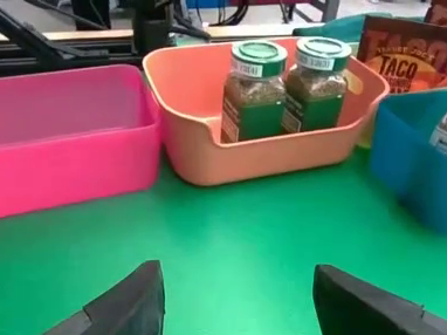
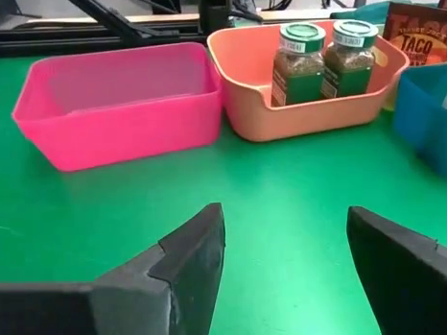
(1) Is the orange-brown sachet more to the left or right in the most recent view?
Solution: right
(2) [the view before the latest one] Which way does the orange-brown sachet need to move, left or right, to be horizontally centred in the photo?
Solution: left
